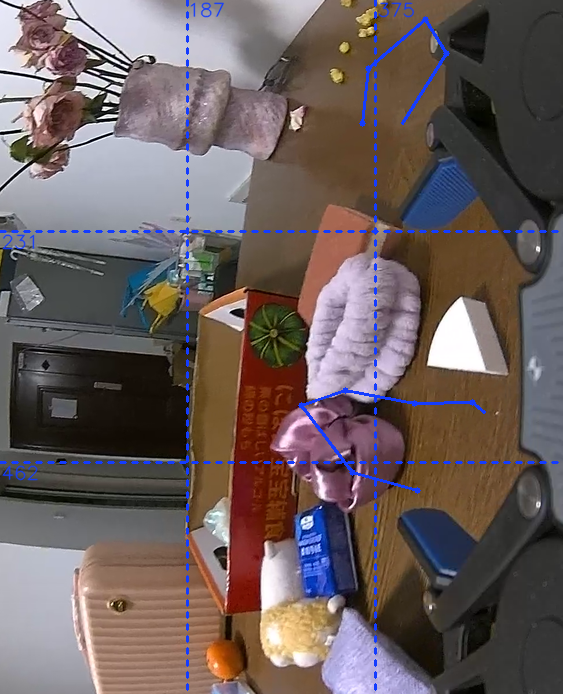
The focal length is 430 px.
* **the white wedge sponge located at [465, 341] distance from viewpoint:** 20.4 cm
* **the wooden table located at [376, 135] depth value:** 34.1 cm
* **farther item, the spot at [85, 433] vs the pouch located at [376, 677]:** the spot at [85, 433]
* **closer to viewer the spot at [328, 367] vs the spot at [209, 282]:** the spot at [328, 367]
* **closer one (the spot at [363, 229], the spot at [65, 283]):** the spot at [363, 229]
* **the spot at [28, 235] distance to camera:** 232.2 cm
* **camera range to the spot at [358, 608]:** 29.0 cm
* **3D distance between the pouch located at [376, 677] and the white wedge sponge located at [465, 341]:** 20.4 cm
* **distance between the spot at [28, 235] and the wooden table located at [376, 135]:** 264.9 cm
